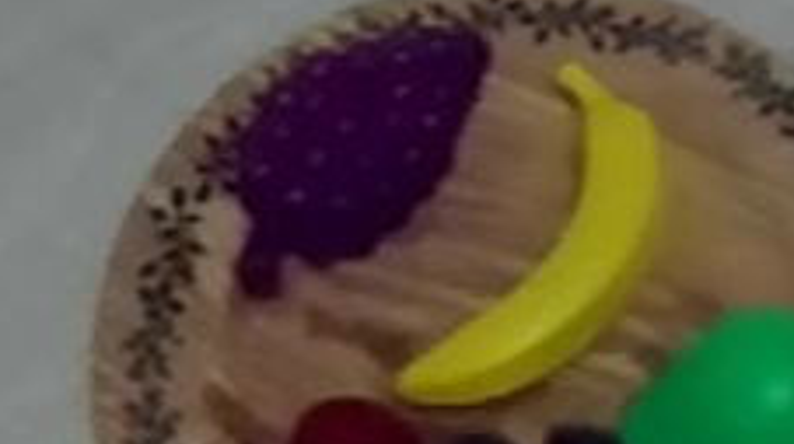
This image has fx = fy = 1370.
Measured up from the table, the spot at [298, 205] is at 4.1 centimeters.
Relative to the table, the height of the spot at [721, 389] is 5.3 centimeters.
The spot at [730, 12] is 0.0 centimeters above the table.
